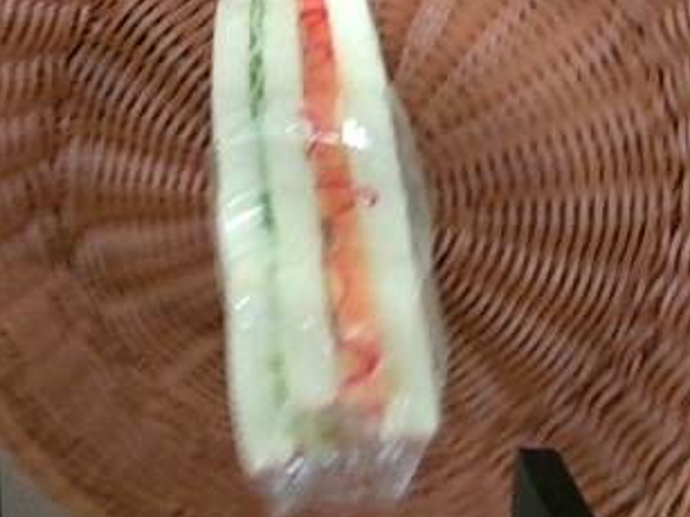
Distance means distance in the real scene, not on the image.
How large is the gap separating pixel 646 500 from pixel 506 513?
0.052 metres

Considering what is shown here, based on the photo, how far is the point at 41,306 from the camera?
0.317 metres

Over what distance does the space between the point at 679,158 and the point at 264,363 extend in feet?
0.542

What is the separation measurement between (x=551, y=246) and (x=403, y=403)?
0.124 metres

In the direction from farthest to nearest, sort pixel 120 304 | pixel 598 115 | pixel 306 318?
pixel 120 304 → pixel 598 115 → pixel 306 318

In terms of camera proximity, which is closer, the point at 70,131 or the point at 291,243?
the point at 291,243

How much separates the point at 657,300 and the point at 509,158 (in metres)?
0.072

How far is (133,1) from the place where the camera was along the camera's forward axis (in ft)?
0.946

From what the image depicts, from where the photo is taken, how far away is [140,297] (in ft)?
1.070

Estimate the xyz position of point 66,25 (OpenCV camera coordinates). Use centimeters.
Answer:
(-9.4, -7.9, 28.7)

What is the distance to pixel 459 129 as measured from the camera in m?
0.296

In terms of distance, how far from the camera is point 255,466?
20.6cm

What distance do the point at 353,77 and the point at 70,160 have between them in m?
0.128

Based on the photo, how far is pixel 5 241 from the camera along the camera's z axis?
0.304 meters

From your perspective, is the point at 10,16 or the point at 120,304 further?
the point at 120,304

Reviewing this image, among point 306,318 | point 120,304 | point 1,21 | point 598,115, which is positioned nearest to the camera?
point 306,318

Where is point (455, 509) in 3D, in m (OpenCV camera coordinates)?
(0.040, 0.092, 0.332)

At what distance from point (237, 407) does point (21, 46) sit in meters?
0.148

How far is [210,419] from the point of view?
342mm

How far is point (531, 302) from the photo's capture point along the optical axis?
316 millimetres

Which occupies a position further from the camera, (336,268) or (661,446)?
(661,446)

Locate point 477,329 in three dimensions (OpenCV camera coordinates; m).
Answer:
(0.048, 0.025, 0.321)

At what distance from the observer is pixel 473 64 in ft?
0.947
